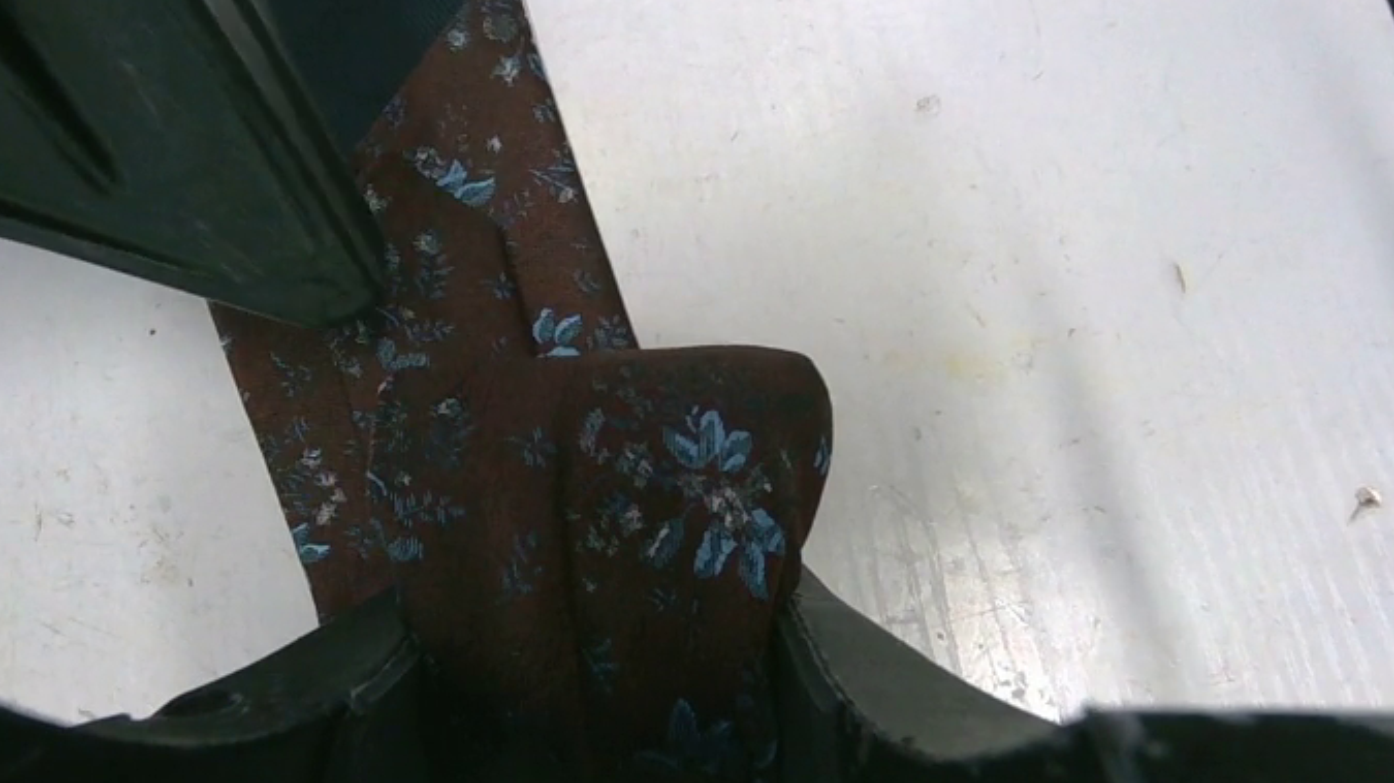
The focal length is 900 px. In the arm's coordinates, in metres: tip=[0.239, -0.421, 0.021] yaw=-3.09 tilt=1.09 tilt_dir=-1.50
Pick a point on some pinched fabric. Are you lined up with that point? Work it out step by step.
Pinched fabric: at (546, 480)
Where the gripper would land if it went straight down: (629, 540)
Gap right in the picture ≈ -0.006 m
Gap up in the picture ≈ 0.002 m
Picture right, in the arm's axes = (cos(yaw), sin(yaw)) = (cos(-3.09), sin(-3.09)) = (-0.999, -0.052)
Picture up, in the arm's axes = (-sin(yaw), cos(yaw)) = (0.052, -0.999)
Move = gap right × picture right + gap up × picture up = -0.006 × (-0.999, -0.052) + 0.002 × (0.052, -0.999) = (0.006, -0.002) m
Target = tip + move = (0.239, -0.421) + (0.006, -0.002) = (0.245, -0.423) m
Distance to move = √(0.006² + (-0.002)²) = 0.006 m
Lined up (within 0.02 m)? 0.006 < 0.02, so yes
